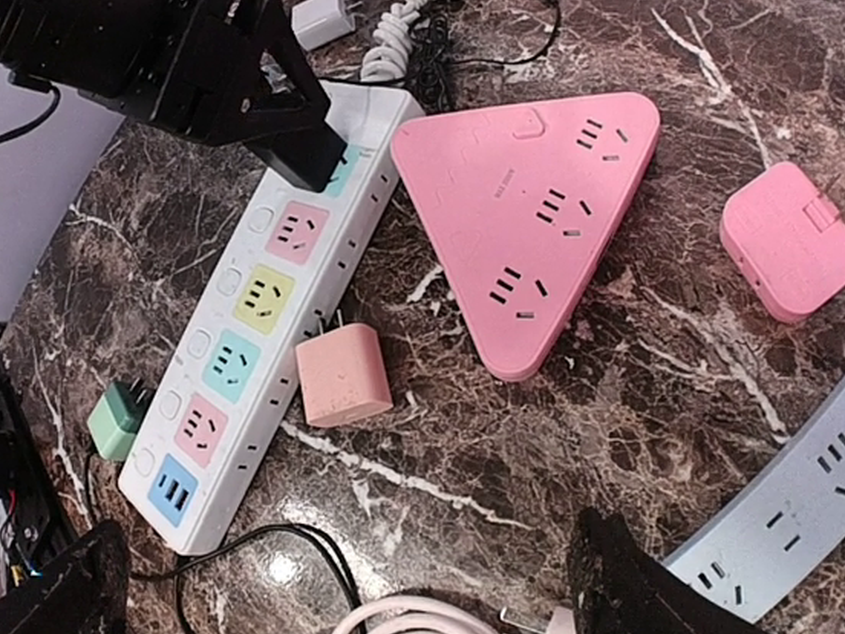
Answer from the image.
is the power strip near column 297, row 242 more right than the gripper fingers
no
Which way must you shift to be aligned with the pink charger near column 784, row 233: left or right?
right
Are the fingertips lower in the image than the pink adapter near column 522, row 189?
yes
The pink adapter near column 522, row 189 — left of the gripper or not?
no
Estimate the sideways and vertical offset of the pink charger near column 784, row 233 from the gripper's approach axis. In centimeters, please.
right: 19.1, up: 3.4
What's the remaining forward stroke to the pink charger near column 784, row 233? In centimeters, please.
10.6
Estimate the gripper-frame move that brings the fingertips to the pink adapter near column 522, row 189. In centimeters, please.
right: 7.8, up: 3.1, forward: 16.0
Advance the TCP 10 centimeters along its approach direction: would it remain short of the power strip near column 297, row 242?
yes
